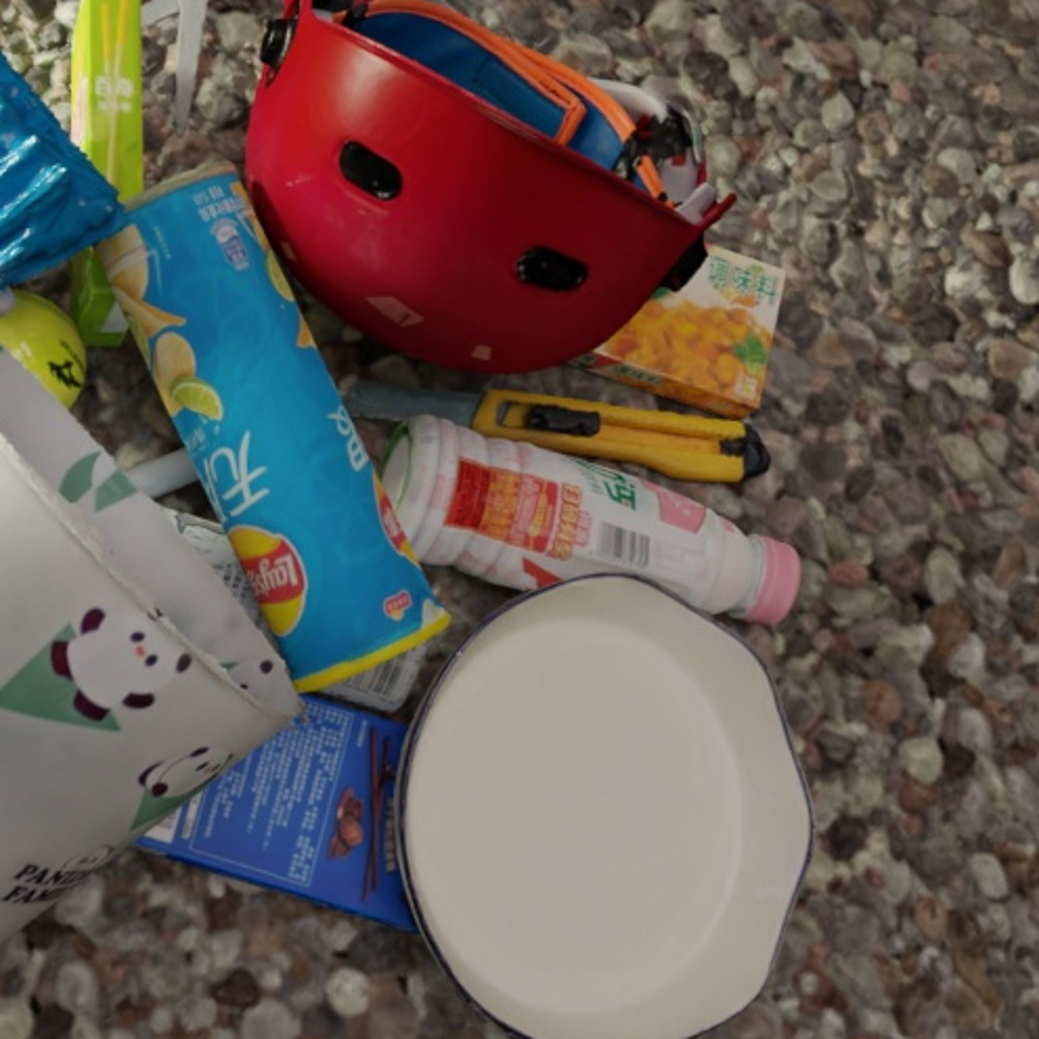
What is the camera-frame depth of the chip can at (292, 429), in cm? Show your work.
Opposite edges: (152, 188), (376, 663)
True size across the view ~ 21.6 cm
Size in pixels = sqrt((376 - 152)**2 + (663 - 188)**2) = 525 px
Focal length ~ 1920 px
Distance from the camera = focal length * true size / size in pixels = 1920 * 21.6 / 525 = 79.0 cm
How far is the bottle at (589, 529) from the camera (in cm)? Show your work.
Opposite edges: (381, 476), (797, 596)
True size across the view ~ 20.0 cm
Size in pixels = sqrt((797 - 381)**2 + (596 - 476)**2) = 433 px
Distance from the camera = focal length * true size / size in pixels = 1920 * 20.0 / 433 = 88.7 cm
